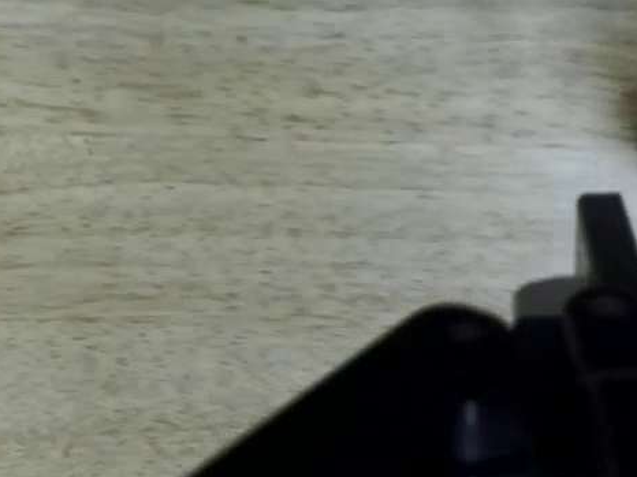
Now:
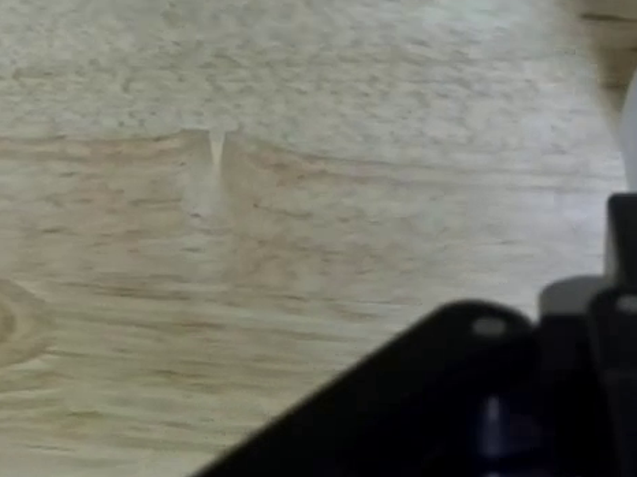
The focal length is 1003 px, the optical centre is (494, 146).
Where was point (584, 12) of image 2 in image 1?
hidden
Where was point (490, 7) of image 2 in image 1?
hidden
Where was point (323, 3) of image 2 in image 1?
[261, 369]
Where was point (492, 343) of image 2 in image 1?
on the gripper
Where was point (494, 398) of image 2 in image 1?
on the gripper
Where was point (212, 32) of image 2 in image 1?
[151, 399]
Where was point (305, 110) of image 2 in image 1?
hidden
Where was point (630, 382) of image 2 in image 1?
on the gripper
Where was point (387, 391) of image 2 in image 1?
on the gripper
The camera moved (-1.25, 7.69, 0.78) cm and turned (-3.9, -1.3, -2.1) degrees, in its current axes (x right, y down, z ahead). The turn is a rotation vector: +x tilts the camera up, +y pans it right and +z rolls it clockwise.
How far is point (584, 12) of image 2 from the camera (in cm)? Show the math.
In image 1: hidden, so can't triangulate
Depth ≈ 26.3 cm
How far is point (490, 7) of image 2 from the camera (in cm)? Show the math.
In image 1: hidden, so can't triangulate
Depth ≈ 26.3 cm
